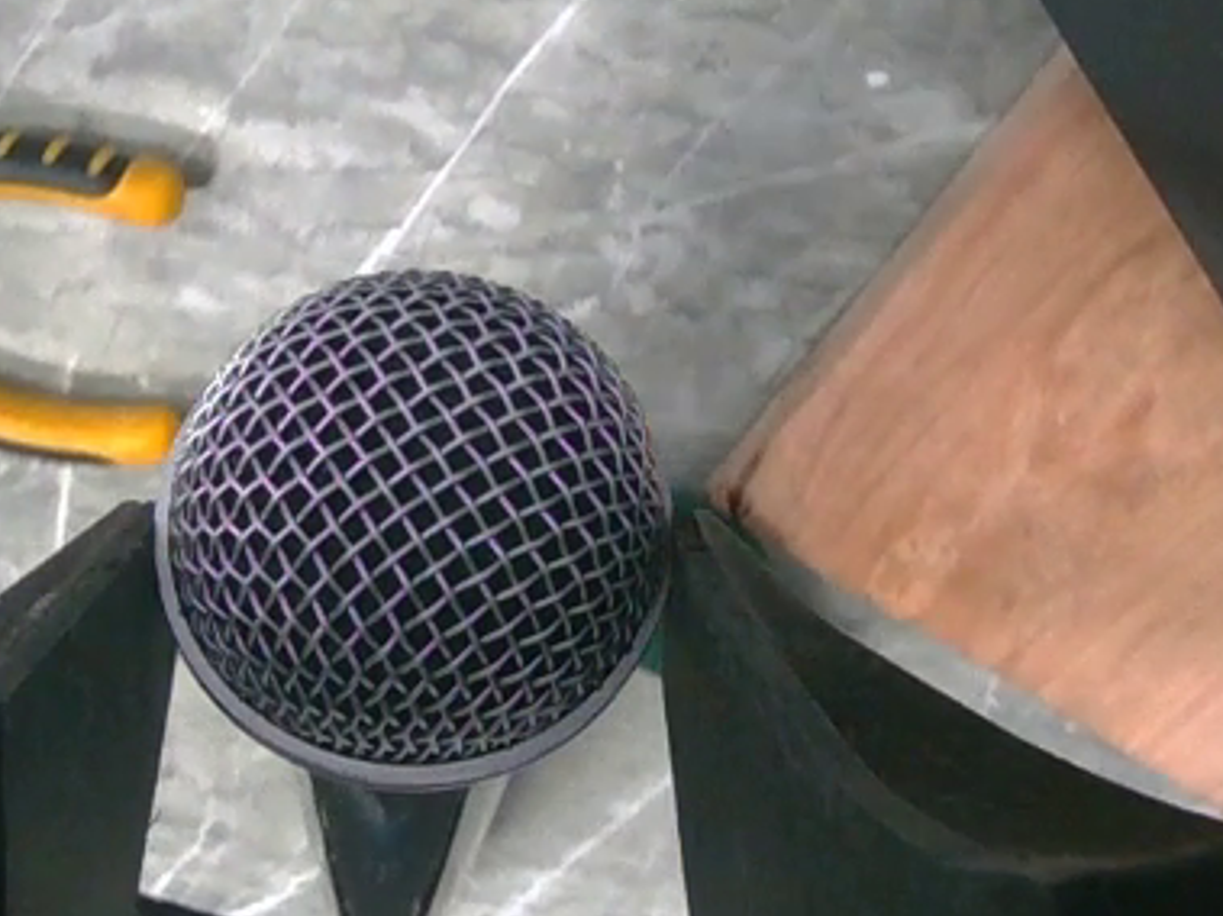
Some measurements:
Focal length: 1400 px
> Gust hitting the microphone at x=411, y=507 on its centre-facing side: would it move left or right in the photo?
left
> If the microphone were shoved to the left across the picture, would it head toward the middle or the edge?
the edge
